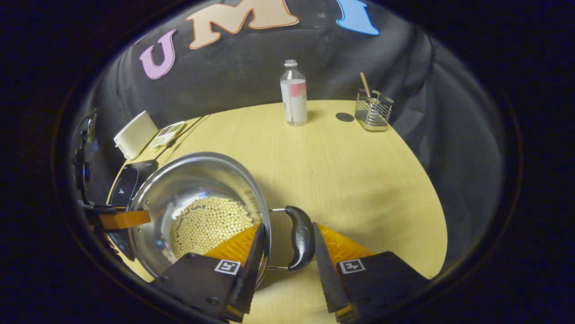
What is the distance between the camera and point 237,99 in m? Answer: 0.470 m
point 362,252 or point 207,119 nearer to camera Answer: point 362,252
Distance from point 239,201 to point 237,99 in m? Answer: 0.448 m
